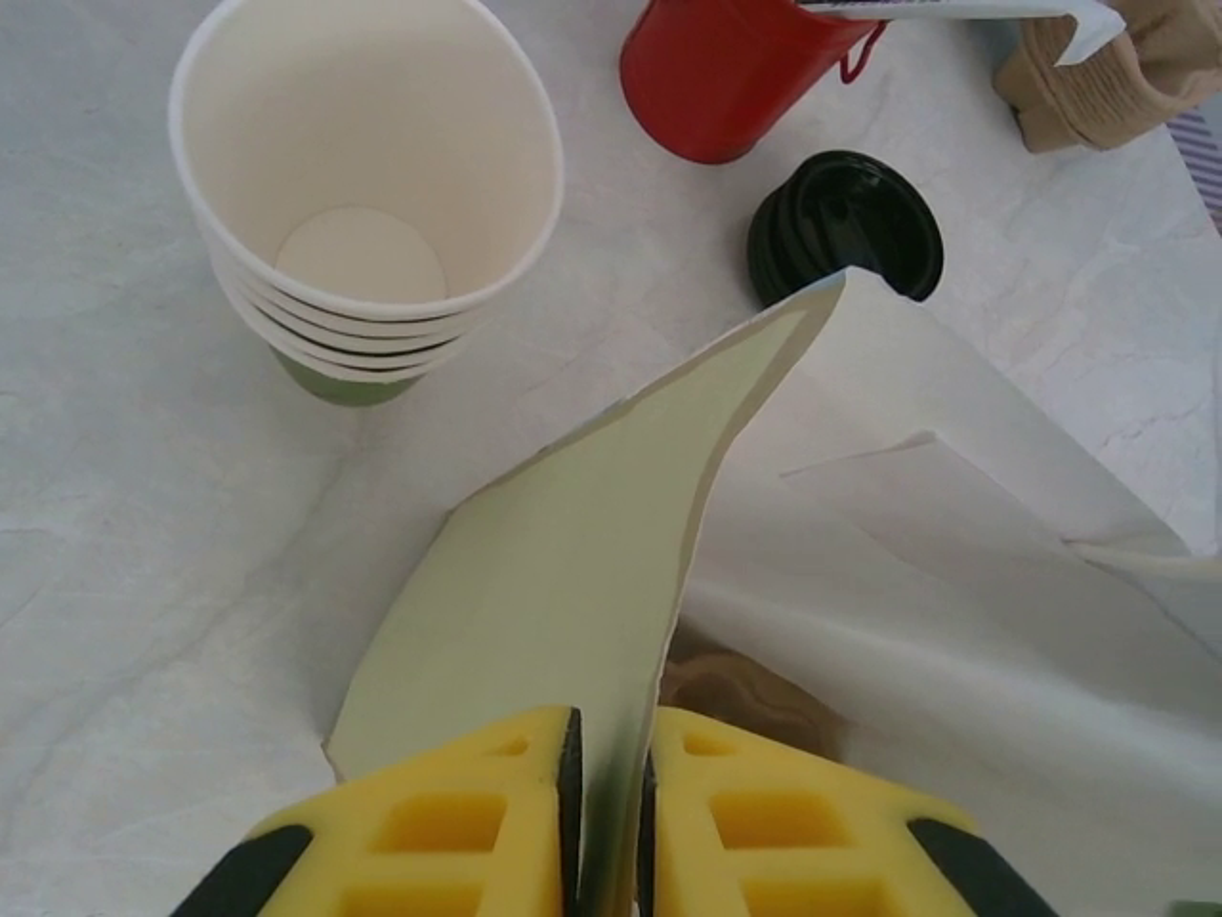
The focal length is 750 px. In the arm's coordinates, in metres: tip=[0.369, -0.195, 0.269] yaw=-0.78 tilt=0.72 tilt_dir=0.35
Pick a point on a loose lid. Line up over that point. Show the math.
Loose lid: at (850, 218)
Spot straight below the gripper: (606, 744)
Gap right in the picture: about 0.213 m
Gap up in the picture: about 0.210 m
Picture right, in the arm's axes = (cos(yaw), sin(yaw)) = (cos(-0.78), sin(-0.78)) = (0.711, -0.703)
Picture up, in the arm's axes = (-sin(yaw), cos(yaw)) = (0.703, 0.711)
Move = gap right * picture right + gap up * picture up = 0.213 * (0.711, -0.703) + 0.210 * (0.703, 0.711) = (0.299, 0.000) m
Goal = tip + move = (0.369, -0.195) + (0.299, 0.000) = (0.668, -0.195) m
Length of the move = sqrt(0.299^2 + 0.000^2) = 0.299 m
Lined up already (within 0.02 m)? 0.299 >= 0.02, so no
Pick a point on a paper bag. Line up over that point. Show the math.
Paper bag: at (573, 554)
Spot straight below the gripper: (606, 744)
Gap right in the picture: about 0.008 m (measured parallel to the ground, though from here the point appears left of the landing spot)
Gap up in the picture: about 0.026 m
Picture right, in the arm's axes = (cos(yaw), sin(yaw)) = (cos(-0.78), sin(-0.78)) = (0.711, -0.703)
Picture up, in the arm's axes = (-sin(yaw), cos(yaw)) = (0.703, 0.711)
Move = gap right * picture right + gap up * picture up = 0.008 * (0.711, -0.703) + 0.026 * (0.703, 0.711) = (0.024, 0.013) m
Goal = tip + move = (0.369, -0.195) + (0.024, 0.013) = (0.393, -0.182) m
Length of the move = sqrt(0.024^2 + 0.013^2) = 0.027 m
Lined up already (within 0.02 m)? 0.027 >= 0.02, so no
